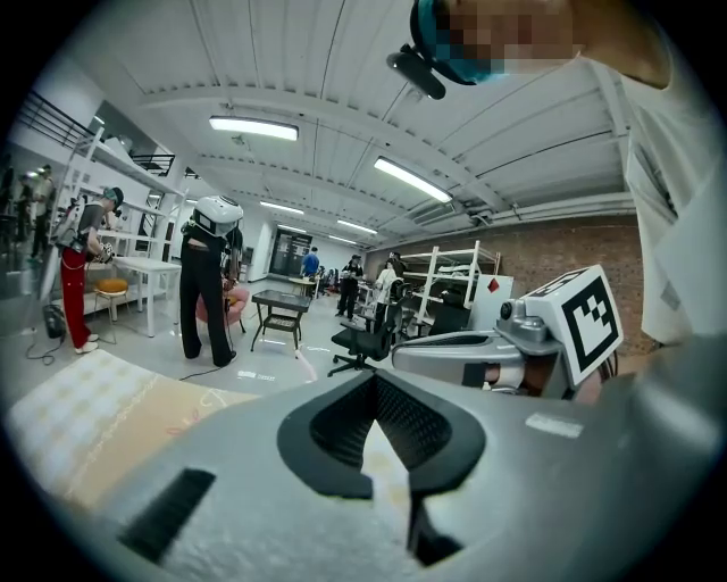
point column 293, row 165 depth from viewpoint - 2.8 m
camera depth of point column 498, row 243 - 2.6 m
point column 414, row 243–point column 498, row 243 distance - 2.7 m
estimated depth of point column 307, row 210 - 4.8 m
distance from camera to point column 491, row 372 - 0.1 m
